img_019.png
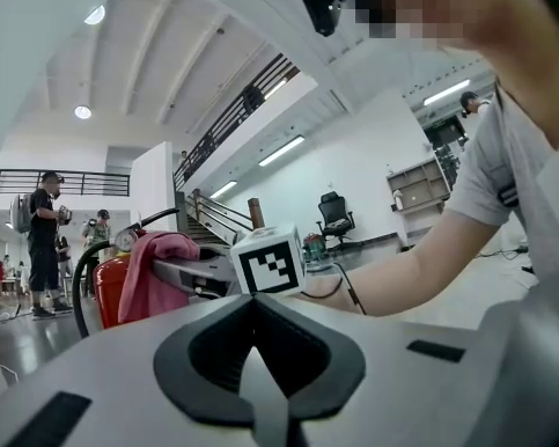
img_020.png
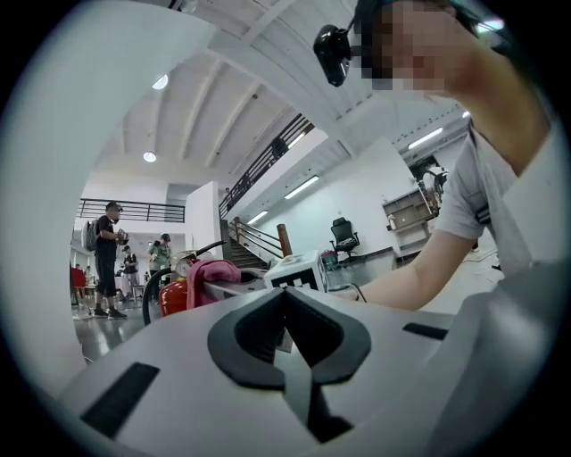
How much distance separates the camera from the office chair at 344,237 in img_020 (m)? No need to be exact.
Close to 3.3 m.
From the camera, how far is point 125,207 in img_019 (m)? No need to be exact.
Close to 4.8 m.
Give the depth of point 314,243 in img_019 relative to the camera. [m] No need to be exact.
3.4 m or so.
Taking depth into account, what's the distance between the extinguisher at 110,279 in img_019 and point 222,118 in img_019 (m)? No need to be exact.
They're about 5.2 m apart.
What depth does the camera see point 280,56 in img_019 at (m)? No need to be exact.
Around 2.7 m.
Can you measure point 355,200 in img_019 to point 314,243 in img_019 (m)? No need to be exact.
About 1.2 m, straight-line.
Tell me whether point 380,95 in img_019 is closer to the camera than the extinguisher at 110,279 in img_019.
no
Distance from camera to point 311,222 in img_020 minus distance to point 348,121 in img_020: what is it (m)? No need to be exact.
Roughly 2.1 m farther from the camera.
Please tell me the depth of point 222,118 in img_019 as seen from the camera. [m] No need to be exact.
4.2 m, roughly.
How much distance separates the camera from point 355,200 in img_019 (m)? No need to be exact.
Approximately 3.4 m.
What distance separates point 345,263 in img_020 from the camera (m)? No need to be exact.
Around 3.3 m.
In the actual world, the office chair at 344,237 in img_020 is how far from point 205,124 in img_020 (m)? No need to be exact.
I'd say 7.0 m.
